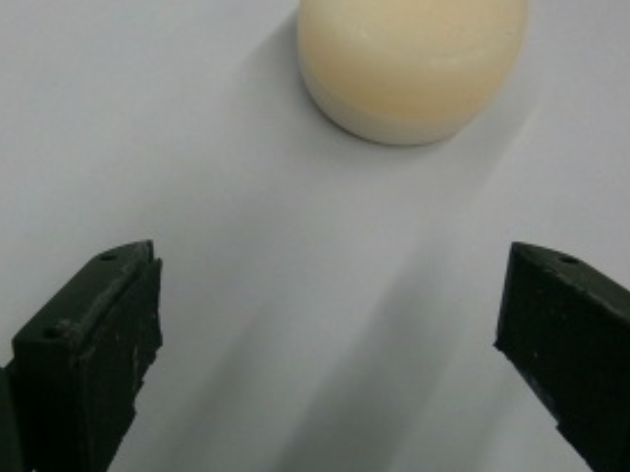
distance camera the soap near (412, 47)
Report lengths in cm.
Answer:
13.5
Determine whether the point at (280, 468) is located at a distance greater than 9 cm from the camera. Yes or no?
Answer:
Yes.
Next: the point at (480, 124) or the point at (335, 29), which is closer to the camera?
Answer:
point at (335, 29)
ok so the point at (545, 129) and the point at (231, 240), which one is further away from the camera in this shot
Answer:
point at (545, 129)
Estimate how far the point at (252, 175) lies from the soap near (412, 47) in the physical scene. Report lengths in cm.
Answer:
5.9
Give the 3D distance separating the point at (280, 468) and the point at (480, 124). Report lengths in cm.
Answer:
12.5
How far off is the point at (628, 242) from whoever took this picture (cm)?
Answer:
16.1
